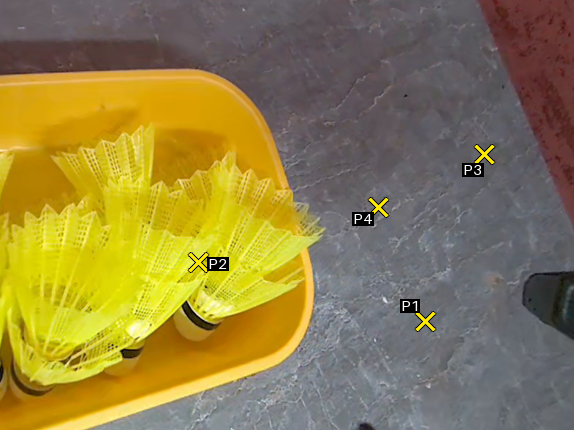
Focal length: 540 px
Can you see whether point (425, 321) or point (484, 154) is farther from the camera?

I think point (484, 154).

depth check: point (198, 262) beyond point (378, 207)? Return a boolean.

false

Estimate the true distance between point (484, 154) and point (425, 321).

Best guess: 19.0 centimeters.

